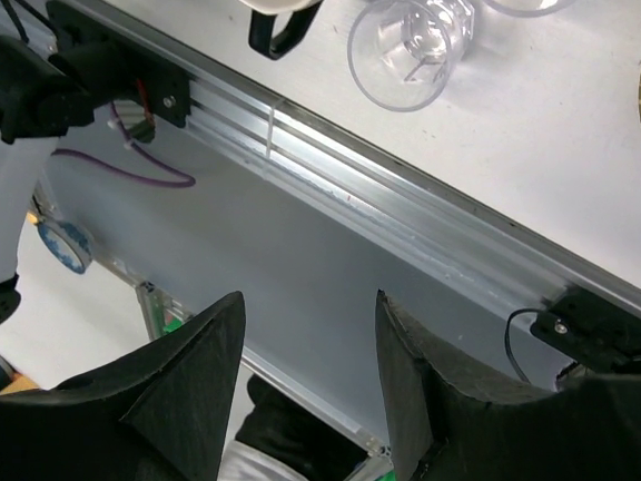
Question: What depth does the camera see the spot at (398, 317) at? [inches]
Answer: The depth is 4.5 inches.

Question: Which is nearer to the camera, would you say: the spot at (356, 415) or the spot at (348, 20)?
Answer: The nearer one is the spot at (348, 20).

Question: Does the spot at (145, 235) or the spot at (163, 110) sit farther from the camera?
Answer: The spot at (145, 235) is the more distant one.

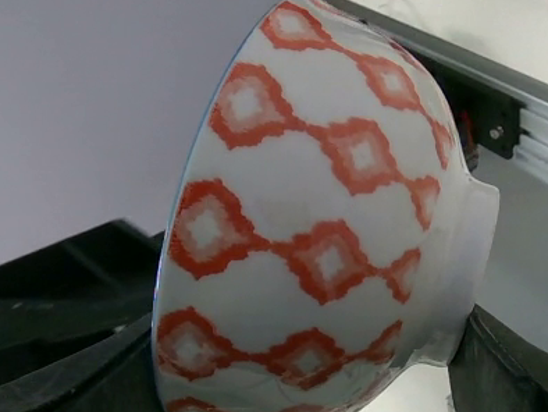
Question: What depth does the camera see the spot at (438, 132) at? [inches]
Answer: The depth is 4.4 inches.

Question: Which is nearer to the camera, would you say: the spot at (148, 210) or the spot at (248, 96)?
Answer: The nearer one is the spot at (248, 96).

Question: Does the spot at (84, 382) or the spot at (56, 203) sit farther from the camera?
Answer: The spot at (56, 203) is the more distant one.

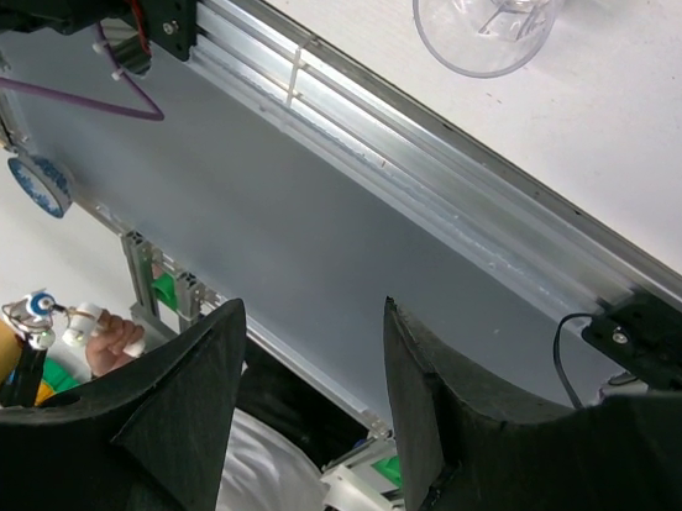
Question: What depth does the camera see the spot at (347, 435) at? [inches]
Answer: The depth is 40.3 inches.

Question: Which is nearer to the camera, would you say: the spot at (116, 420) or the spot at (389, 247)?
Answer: The nearer one is the spot at (116, 420).

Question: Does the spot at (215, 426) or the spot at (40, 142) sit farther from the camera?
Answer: The spot at (40, 142) is the more distant one.

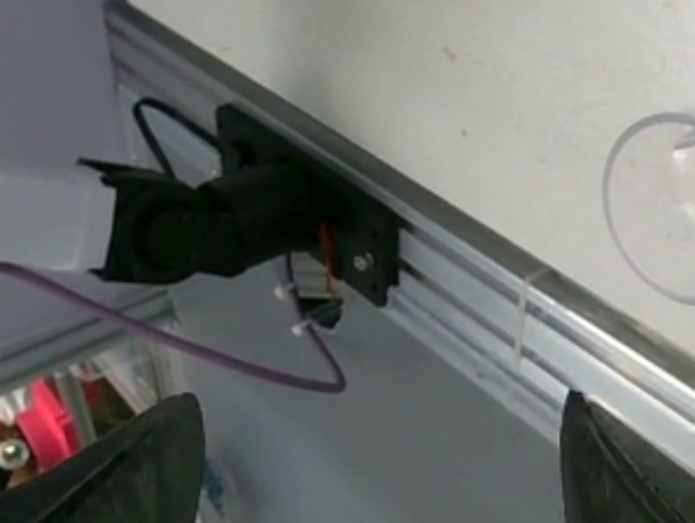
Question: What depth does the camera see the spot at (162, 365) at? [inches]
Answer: The depth is 41.9 inches.

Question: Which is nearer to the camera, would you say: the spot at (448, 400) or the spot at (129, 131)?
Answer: The nearer one is the spot at (448, 400).

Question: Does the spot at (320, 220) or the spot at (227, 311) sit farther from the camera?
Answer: The spot at (227, 311) is the more distant one.

